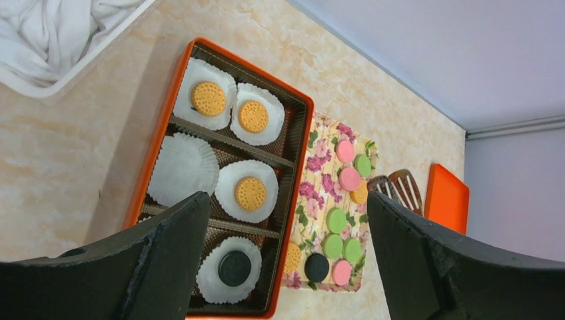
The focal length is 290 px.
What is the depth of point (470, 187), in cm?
90.6
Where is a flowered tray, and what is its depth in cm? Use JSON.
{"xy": [322, 197], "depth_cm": 51.2}
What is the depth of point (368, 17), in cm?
53.8
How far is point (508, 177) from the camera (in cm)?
83.1
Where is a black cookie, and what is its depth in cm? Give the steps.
Pixel: (234, 268)
Opposite edges: (226, 284), (242, 252)
Span in the image = √((242 - 226)² + (284 - 252)²) = 36 px
Physical span ≈ 4.6 cm
Distance = focal length · physical span / span in the image = 290 · 4.6 / 36 = 37.1 cm
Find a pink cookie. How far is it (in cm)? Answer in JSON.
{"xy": [350, 178], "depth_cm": 54.2}
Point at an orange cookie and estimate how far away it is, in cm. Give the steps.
Pixel: (254, 116)
Opposite edges: (253, 101), (253, 133)
Span in the image = 133 - 101 = 32 px
Physical span ≈ 4.8 cm
Distance = focal length · physical span / span in the image = 290 · 4.8 / 32 = 43.5 cm
